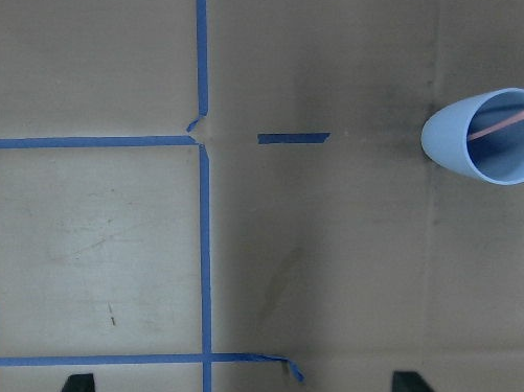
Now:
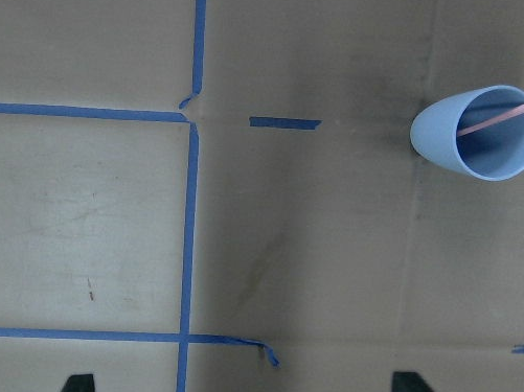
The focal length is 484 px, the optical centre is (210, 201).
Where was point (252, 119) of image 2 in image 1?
[260, 137]
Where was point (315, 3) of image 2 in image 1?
[315, 17]
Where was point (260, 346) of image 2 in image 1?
[284, 362]
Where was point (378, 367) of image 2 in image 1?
hidden
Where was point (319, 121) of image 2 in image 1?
[328, 134]
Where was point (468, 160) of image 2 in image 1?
[481, 164]
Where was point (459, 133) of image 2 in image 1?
[470, 137]
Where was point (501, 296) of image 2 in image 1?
out of view
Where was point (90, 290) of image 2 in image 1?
[111, 315]
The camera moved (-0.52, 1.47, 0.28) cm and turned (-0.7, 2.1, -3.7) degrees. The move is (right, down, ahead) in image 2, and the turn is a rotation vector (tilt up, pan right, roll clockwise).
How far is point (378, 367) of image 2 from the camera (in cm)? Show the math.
In image 1: hidden, so can't triangulate
Depth ≈ 54.7 cm
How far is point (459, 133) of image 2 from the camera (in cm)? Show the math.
In image 1: (470, 137)
Lens distortion: small
With the camera's turn undone = (470, 137) rotated by (0.7, -2.1, 3.7) degrees = (452, 148)
Parallax in y = 148 - 133 = 15 px
Pixels from centre = 148 - 201 = -53 px
Depth = (focal length × move down - pixels from centre × move ahead) / parallax = (484 × 1.47 - (-53) × 0.28) / 15 = (711.48 - (-14.84)) / 15 = 726.32 / 15 = 48.4 cm
